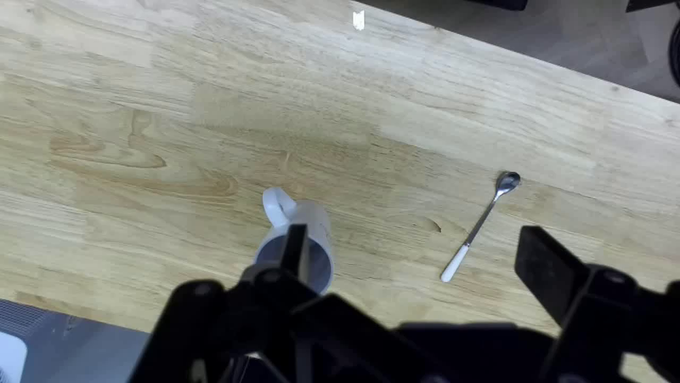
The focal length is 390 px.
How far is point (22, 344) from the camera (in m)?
0.834
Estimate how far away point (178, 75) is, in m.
0.470
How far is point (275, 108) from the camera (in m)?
0.481
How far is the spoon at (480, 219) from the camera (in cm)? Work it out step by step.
Physical span ~ 17.1 cm
Endpoints: (441, 275), (514, 172)
Span in the image = sqrt((514 - 441)**2 + (275 - 172)**2) = 126 px
Distance = focal length * physical span / span in the image = 390 * 17.1 / 126 = 52.9 cm
